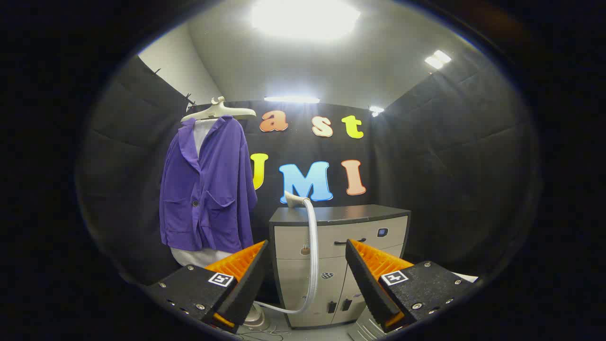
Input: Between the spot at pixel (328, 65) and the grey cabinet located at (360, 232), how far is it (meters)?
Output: 2.900 metres
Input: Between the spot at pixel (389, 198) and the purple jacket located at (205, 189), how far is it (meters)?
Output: 1.028 metres
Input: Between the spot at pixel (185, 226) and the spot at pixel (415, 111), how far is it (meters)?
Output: 1.383 metres
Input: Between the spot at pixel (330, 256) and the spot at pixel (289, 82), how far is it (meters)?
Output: 3.279 metres
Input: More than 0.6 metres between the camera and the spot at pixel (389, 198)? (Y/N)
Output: Y
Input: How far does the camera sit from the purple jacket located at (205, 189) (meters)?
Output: 0.424 metres
